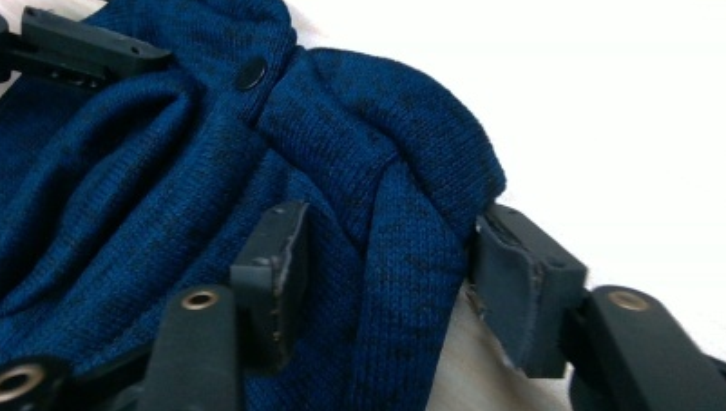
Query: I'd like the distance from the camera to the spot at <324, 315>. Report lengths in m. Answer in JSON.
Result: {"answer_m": 0.087}
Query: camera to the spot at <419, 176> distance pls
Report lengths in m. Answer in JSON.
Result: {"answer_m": 0.083}
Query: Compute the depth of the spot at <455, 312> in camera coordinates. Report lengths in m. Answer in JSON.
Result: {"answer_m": 0.106}
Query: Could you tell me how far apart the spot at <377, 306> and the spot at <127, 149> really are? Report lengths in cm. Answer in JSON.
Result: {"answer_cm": 7.6}
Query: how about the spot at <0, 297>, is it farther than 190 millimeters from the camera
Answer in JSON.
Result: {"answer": false}
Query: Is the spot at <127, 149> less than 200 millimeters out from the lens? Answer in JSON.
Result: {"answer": true}
